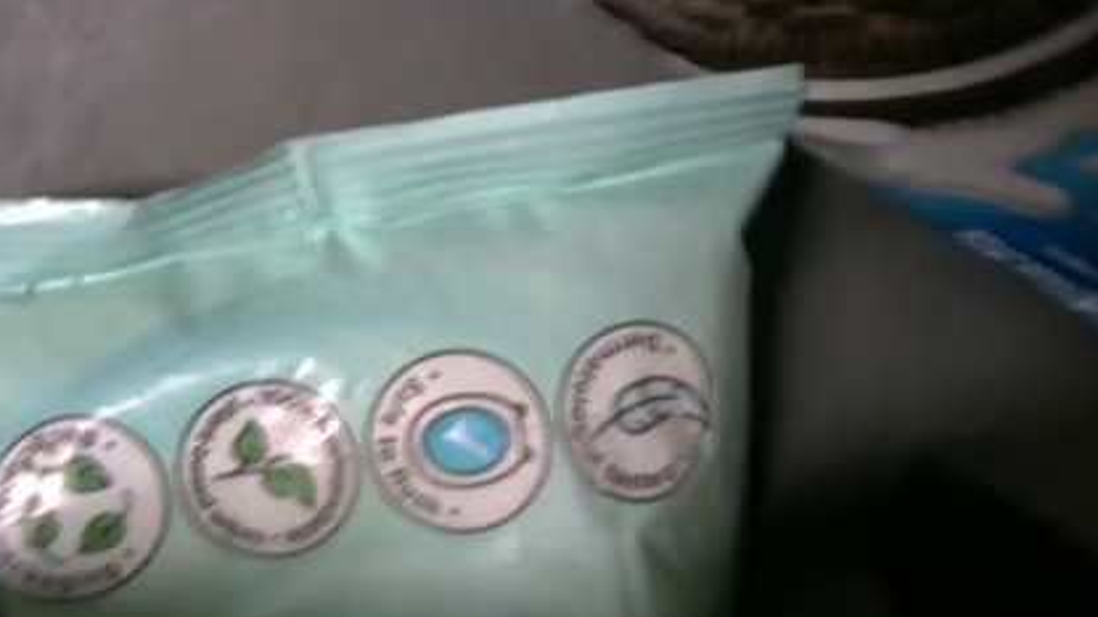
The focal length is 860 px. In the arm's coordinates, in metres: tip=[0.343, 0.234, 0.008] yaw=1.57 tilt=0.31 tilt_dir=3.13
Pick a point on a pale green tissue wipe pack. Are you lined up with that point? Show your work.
Pale green tissue wipe pack: pixel (332, 393)
Where the gripper would land: (484, 504)
Error right in the image ≈ -0.011 m
Error up in the image ≈ 0.023 m
Image right, in the arm's axes = (cos(yaw), sin(yaw)) = (cos(1.57), sin(1.57)) = (0.001, 1.000)
Image up, in the arm's axes = (-sin(yaw), cos(yaw)) = (-1.000, 0.001)
Move = error right * image right + error up * image up = -0.011 * (0.001, 1.000) + 0.023 * (-1.000, 0.001) = (-0.023, -0.011) m
Target = tip + move = (0.343, 0.234) + (-0.023, -0.011) = (0.320, 0.223) m
Distance to move = sqrt((-0.023)^2 + (-0.011)^2) = 0.025 m
Lined up (within 0.02 m)? 0.025 >= 0.02, so no
